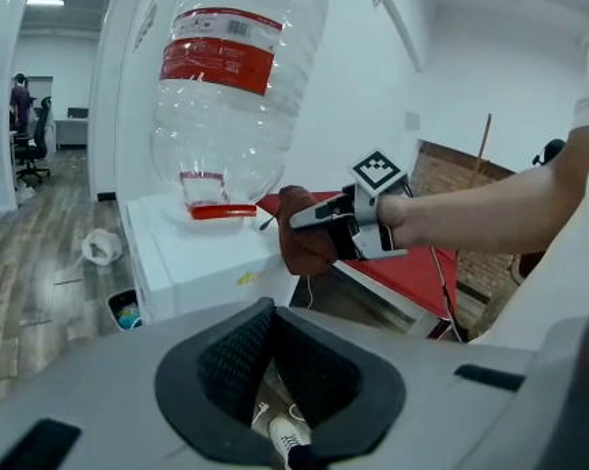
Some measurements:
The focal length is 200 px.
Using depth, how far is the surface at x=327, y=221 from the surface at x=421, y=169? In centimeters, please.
Close to 242.7 cm.

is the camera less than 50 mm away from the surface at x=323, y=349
No.

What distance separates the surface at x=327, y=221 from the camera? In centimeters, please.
It's 31.9 cm away.

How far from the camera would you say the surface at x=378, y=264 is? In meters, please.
I'd estimate 0.584 m.

